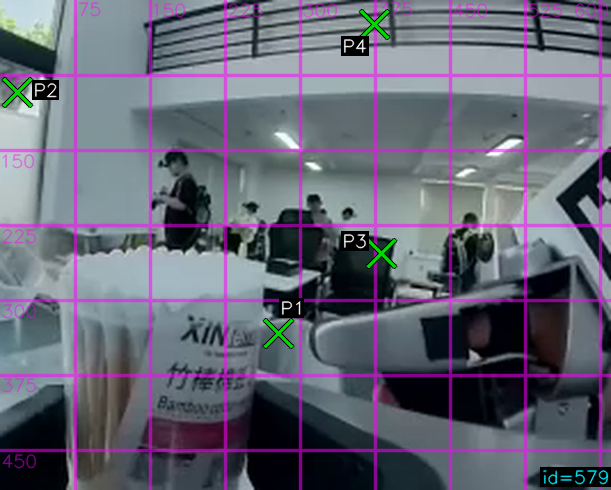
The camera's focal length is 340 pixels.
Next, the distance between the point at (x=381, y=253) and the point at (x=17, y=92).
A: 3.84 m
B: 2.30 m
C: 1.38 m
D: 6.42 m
A: 3.84 m

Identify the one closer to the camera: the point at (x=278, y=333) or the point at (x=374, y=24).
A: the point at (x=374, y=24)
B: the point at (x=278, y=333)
B: the point at (x=278, y=333)

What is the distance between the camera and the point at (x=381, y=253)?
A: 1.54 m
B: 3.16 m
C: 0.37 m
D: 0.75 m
B: 3.16 m

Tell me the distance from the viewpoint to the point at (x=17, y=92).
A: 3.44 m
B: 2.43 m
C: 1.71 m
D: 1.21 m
B: 2.43 m

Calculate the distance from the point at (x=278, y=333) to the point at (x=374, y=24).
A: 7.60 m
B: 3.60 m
B: 3.60 m

